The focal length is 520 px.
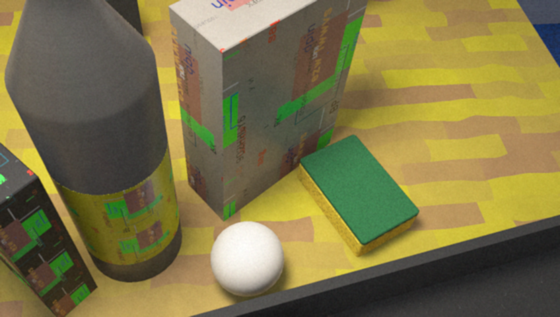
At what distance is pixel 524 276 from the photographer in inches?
20.15

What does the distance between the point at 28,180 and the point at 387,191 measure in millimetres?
331

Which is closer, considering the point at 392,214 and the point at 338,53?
the point at 338,53

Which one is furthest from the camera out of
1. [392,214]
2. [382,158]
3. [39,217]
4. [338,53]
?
[382,158]

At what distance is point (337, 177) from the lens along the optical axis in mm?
524

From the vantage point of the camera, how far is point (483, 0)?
2.539 ft

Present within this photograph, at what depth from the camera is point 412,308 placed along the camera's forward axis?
0.483 m

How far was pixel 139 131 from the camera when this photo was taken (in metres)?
0.323

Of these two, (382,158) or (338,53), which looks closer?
(338,53)

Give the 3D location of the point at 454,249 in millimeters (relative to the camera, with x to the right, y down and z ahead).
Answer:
(148, 77, 441)

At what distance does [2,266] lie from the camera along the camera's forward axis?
47.6 centimetres

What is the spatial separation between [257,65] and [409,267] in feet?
0.677

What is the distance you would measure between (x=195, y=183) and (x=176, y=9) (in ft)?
0.695

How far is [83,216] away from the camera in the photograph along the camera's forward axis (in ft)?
1.253

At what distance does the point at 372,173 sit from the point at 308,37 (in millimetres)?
185

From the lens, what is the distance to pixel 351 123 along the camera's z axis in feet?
2.007

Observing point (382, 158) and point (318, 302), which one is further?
point (382, 158)

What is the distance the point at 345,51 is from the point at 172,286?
0.267m

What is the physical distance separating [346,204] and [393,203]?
0.158 feet

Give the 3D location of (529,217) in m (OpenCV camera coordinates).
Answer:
(0.269, 0.064, 0.556)

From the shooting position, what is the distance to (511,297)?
0.498 meters

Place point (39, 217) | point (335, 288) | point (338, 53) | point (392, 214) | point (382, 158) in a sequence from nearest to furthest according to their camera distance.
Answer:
point (39, 217) < point (335, 288) < point (338, 53) < point (392, 214) < point (382, 158)

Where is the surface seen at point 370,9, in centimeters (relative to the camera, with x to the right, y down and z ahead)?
(13.0, -21.3, 73.9)
